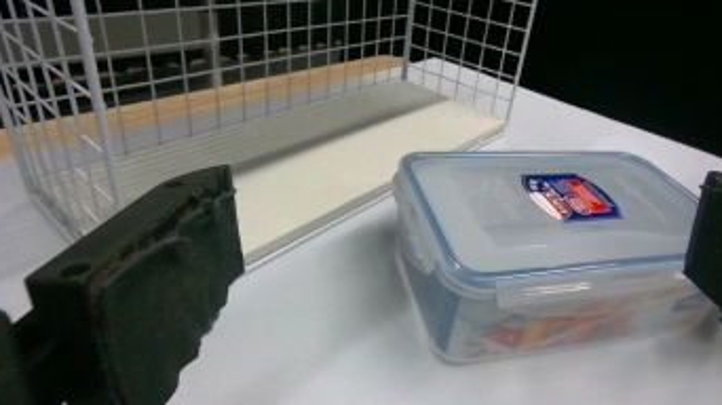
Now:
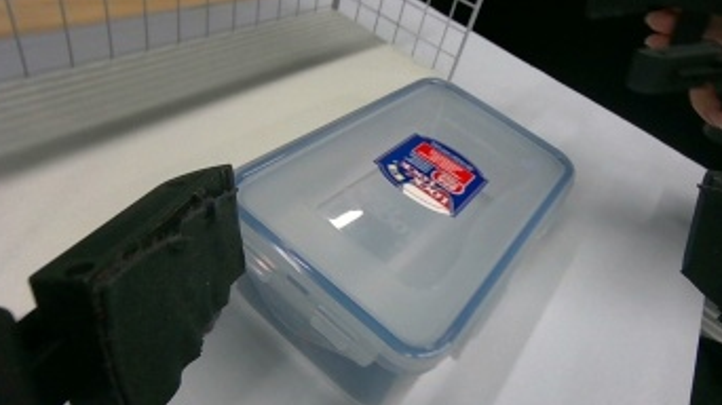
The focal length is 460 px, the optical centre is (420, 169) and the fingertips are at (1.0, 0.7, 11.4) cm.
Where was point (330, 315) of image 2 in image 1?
[422, 234]
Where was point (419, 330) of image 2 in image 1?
[477, 262]
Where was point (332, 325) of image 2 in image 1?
[420, 241]
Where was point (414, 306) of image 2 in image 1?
[484, 251]
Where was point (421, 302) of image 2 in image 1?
[492, 251]
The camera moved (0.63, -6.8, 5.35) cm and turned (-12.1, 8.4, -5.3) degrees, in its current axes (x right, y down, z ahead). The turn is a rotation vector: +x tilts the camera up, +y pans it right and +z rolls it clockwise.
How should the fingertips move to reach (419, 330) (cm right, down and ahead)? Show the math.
Match in image 1: (477, 262)
Lens distortion: small
With the camera's turn undone = (477, 262) rotated by (12.1, -8.4, 5.3) degrees = (405, 165)
Shift in y = 165 - 330 = -165 px
Pixels from centre = 165 - 169 = -4 px
Depth = (focal length · move down - pixels from centre · move ahead) / shift = (460 · (-6.8) - (-4) · 5.35) / (-165) = (-3128 - (-21.4)) / (-165) = -3106.6 / (-165) = 18.8 cm
Right of the camera = (x - centre x) · depth / focal length = (419 - 420) · 18.8 / 460 = 0.0 cm
Down from the camera = (y - centre y) · depth / focal length = (330 - 169) · 18.8 / 460 = 6.6 cm
From the fingertips = (right, down, depth) - fingertips = (0.0, 6.6, 18.8) - (1.0, 0.7, 11.4) = (-1.0, 5.9, 7.4) cm
Is that point where the fingertips would close? no
